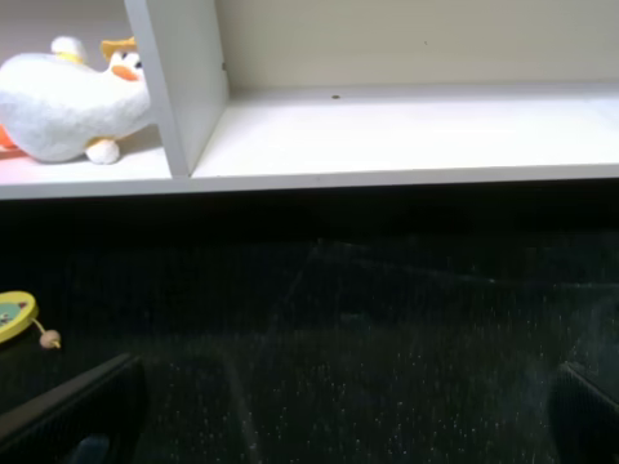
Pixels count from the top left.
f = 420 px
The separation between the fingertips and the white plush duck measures 29.1 centimeters.
